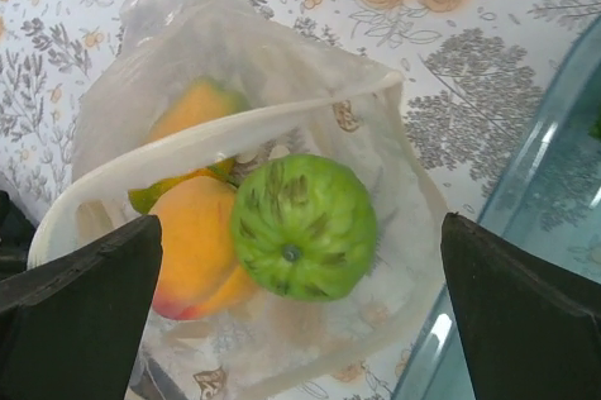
If x increases rightward in the image, is the image x of the mango near (205,281) minus the image x of the green fruit near (303,214) positive or negative?
Negative.
From the camera's spot, on which side of the mango near (205,281) should I tell someone to look for the green fruit near (303,214), right or left?
Right.
Scanning the photo from top to bottom, which of the mango near (205,281) or the green fruit near (303,214) would you reach last?
The mango.
Want the blue tray near (567,203) closer to the image centre? Push it from which side, left or right?
Right.
If the image were rotated by two quarter turns, would the blue tray near (567,203) sit on the right or left?
Left.
